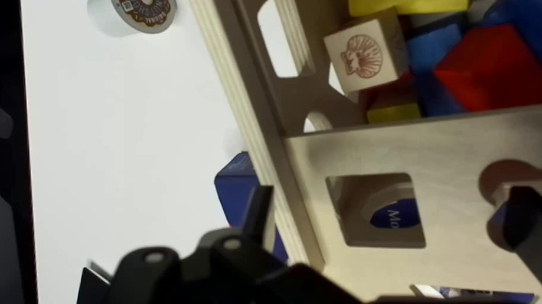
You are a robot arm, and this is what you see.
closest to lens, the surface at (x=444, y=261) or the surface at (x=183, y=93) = the surface at (x=444, y=261)
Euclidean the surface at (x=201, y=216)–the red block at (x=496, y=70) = 313 mm
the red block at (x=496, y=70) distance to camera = 188 mm
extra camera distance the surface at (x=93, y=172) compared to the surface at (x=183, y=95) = 115 mm
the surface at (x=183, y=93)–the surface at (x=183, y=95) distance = 2 mm
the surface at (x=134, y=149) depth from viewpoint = 431 mm
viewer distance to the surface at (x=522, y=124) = 132 mm
